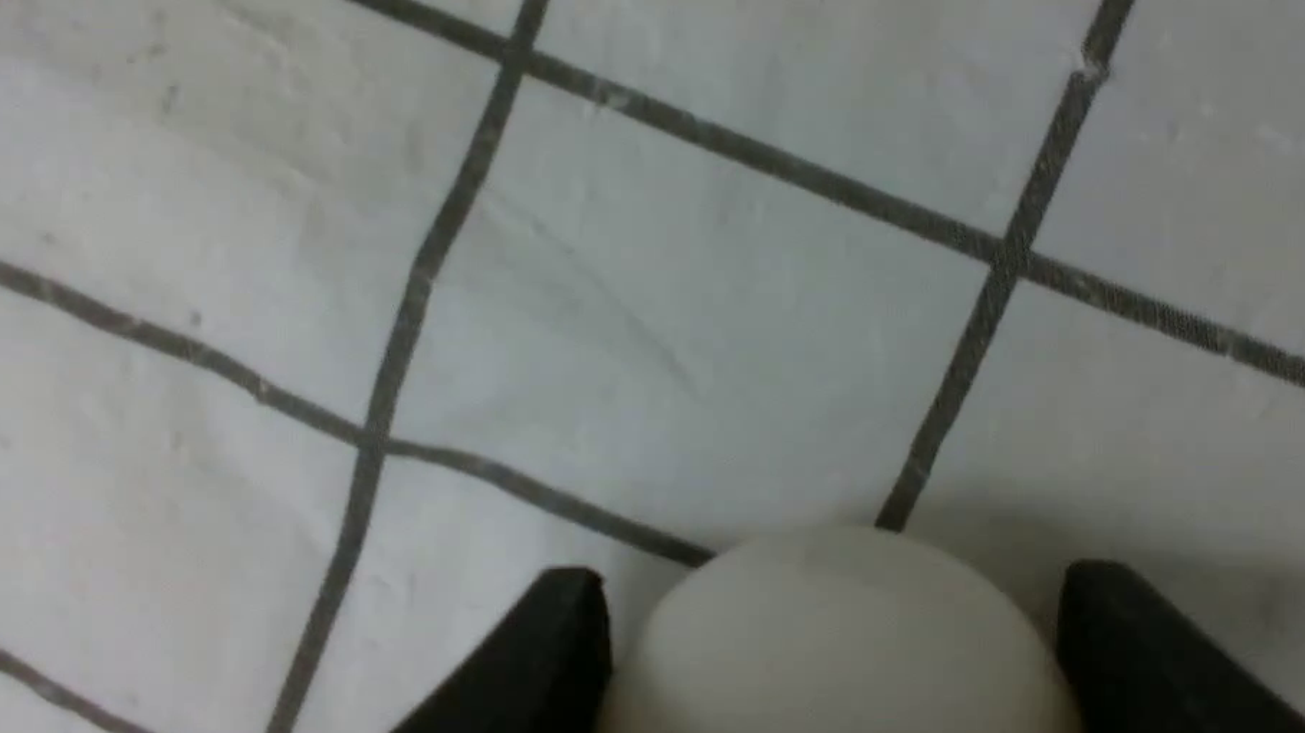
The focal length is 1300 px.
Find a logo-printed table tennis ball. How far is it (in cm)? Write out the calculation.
Pixel: (838, 690)
Endpoints: (615, 674), (1061, 674)
Apparent size = 1061 - 615 = 446 px
Physical size: about 3.4 cm
Depth = focal length * physical size / apparent size = 1300 * 3.4 / 446 = 9.9 cm
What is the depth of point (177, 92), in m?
0.121
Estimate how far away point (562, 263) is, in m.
0.120
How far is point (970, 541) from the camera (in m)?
0.119
